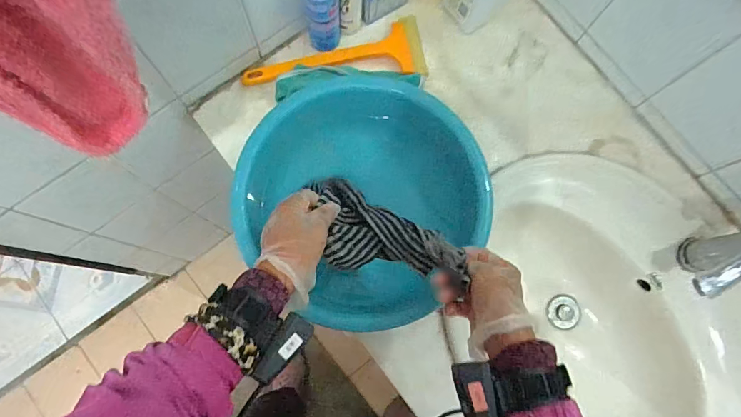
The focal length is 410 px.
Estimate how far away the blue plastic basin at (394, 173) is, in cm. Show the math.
Endpoints: (229, 204), (493, 204)
Physical size ≈ 39.2 cm
Size in the image = 493 - 229 = 264 px
Depth = focal length * physical size / size in the image = 410 * 39.2 / 264 = 60.9 cm
